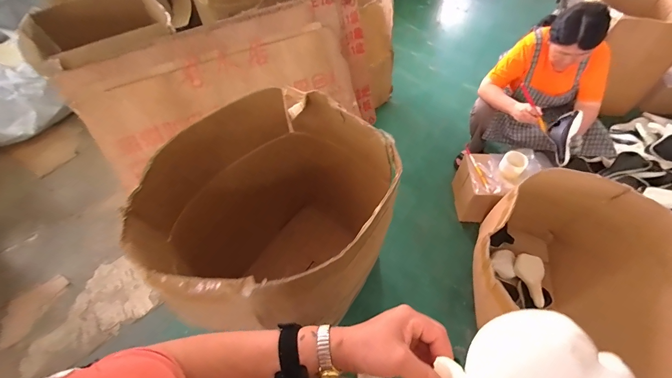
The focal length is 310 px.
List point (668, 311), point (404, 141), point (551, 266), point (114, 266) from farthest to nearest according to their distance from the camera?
point (404, 141), point (114, 266), point (551, 266), point (668, 311)

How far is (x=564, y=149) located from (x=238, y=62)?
1.43 m

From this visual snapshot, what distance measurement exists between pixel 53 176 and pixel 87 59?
36.42 inches

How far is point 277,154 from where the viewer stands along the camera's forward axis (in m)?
1.30

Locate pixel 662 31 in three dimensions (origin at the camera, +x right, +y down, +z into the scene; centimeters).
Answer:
(183.5, -88.5, 172.1)

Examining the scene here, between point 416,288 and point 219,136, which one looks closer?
point 219,136

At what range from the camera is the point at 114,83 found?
133.4 centimetres

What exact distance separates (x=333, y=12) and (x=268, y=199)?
38.45 inches

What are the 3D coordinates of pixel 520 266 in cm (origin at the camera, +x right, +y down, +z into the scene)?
(83.4, 34.8, 138.0)

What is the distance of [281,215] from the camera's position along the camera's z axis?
154.9 cm

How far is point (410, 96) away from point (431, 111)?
6.73 inches

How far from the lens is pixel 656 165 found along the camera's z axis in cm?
157.9

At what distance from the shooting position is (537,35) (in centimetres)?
132.9

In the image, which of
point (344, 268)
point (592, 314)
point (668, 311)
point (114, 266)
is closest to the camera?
point (344, 268)

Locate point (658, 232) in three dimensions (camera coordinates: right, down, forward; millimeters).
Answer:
(1097, 148, 1040)

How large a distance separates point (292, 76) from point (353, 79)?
44.9 cm

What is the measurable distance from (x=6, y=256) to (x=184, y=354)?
7.189ft

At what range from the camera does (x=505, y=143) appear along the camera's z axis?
1.60 m

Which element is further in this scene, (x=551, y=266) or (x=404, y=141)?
(x=404, y=141)

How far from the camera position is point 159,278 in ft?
2.13

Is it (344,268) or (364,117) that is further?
(364,117)

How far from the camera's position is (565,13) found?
45.41 inches

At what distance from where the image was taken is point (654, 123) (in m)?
1.80
